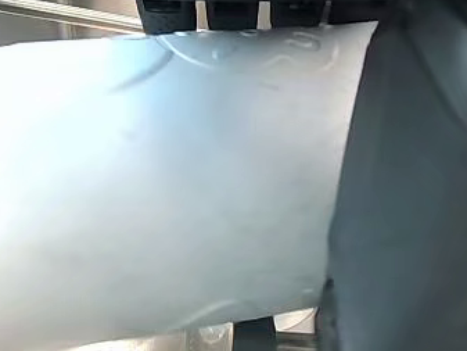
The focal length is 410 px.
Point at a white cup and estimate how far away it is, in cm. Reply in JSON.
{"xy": [139, 194], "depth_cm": 7.4}
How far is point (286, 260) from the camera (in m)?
0.077
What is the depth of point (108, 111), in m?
0.078
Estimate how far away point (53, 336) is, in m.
0.083
